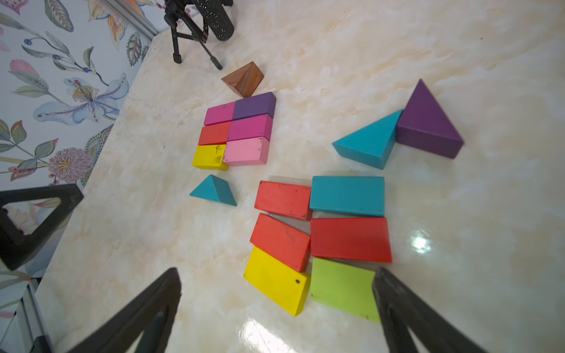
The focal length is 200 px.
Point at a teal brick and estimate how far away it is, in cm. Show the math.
Pixel: (354, 195)
Endpoints: (310, 195), (384, 196)
Apparent span = sqrt((384 - 310)^2 + (196 - 195)^2) = 74 px
True span ≈ 6.0 cm
Depth = focal length * true span / apparent span = 200 * 6.0 / 74 = 16.2 cm
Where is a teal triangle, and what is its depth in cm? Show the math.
Pixel: (212, 190)
Endpoints: (212, 201), (217, 177)
Apparent span = sqrt((217 - 212)^2 + (201 - 177)^2) = 25 px
True span ≈ 3.0 cm
Depth = focal length * true span / apparent span = 200 * 3.0 / 25 = 24.0 cm
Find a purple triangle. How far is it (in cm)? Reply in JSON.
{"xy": [426, 130], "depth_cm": 14.1}
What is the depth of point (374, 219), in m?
0.153
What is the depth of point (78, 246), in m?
0.426
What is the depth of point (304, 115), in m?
0.238
